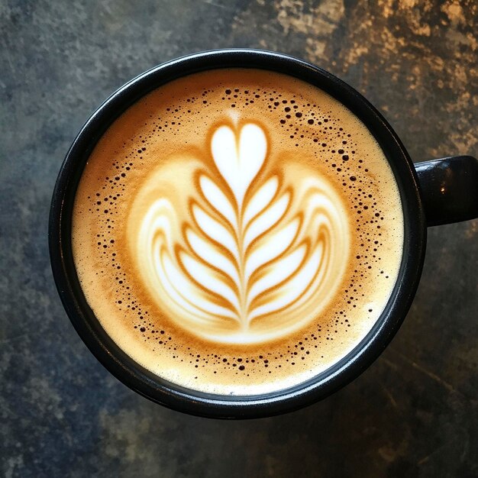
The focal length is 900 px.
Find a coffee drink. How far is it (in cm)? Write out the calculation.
Pixel: (237, 231)
Edges: (72, 240), (402, 222)
Apparent size = sqrt((402 - 72)**2 + (240 - 222)**2) = 330 px
Physical size ~ 8.2 cm
Depth = focal length * physical size / apparent size = 900 * 8.2 / 330 = 22.4 cm
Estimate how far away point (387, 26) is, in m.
0.269
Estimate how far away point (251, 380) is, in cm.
22.4
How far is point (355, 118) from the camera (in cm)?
22.2
